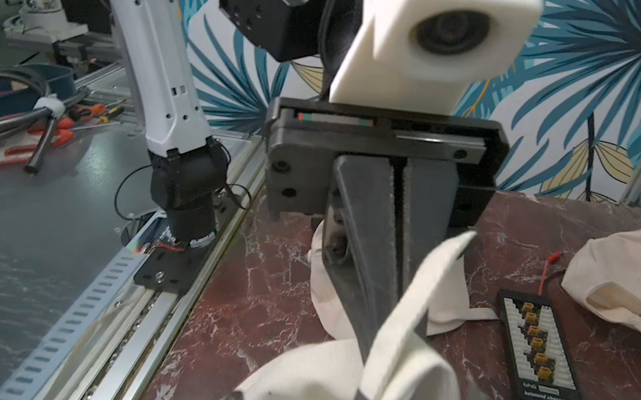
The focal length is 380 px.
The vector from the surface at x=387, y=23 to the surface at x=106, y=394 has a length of 0.438 metres.
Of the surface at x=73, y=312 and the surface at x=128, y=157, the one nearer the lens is the surface at x=73, y=312.
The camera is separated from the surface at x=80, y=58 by 1.217 metres.
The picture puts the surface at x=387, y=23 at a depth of 0.094 metres.
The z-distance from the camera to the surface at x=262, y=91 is 0.782 metres.
